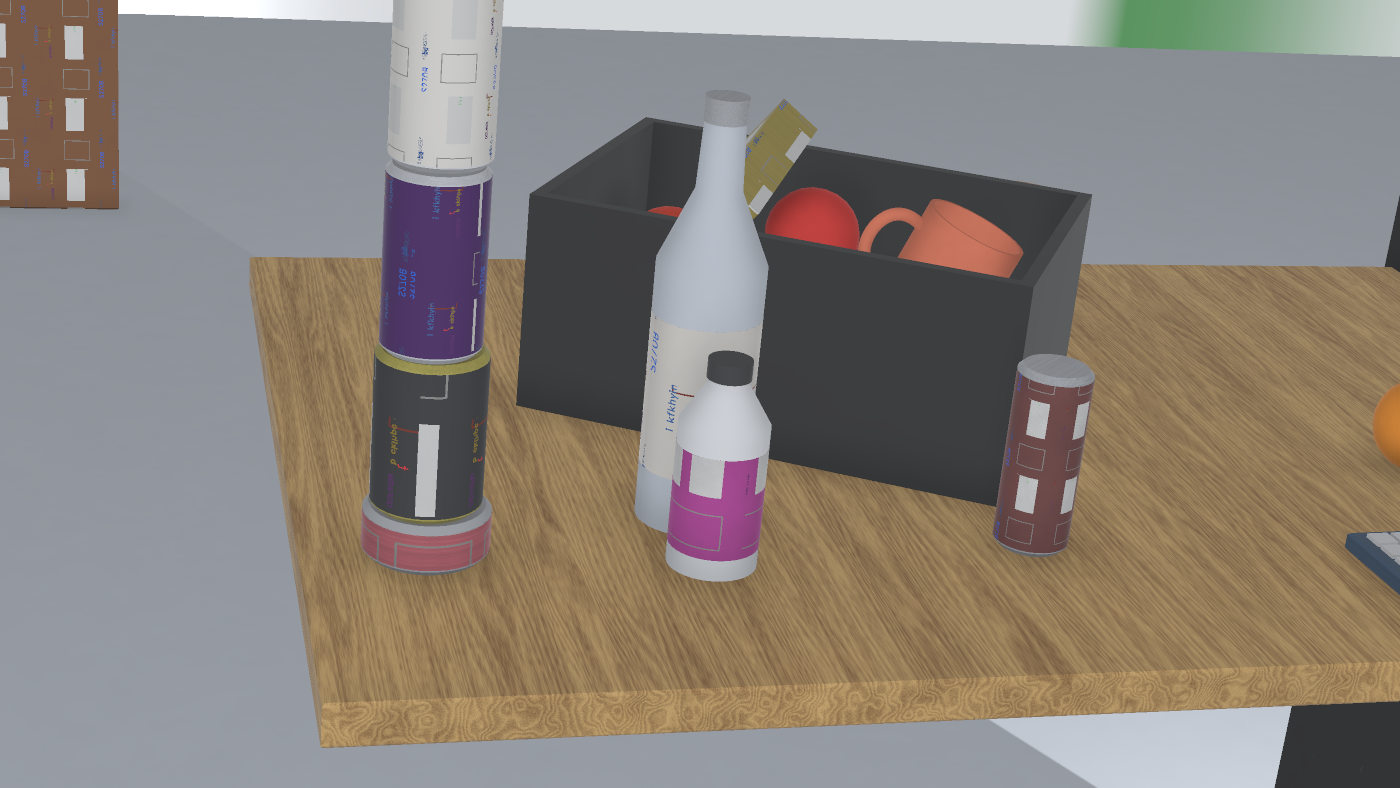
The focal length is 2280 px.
Distance from the bottle at pixel (700, 296) to the can at pixel (428, 437) in m? Just the number.
=> 0.20
How far away from the viewer does the bottle at pixel (700, 296) sit in m? Just the number.
=> 1.50
Estimate the distance between the camera and the point at (1397, 350). Measure in m. Just the number.
=> 2.06
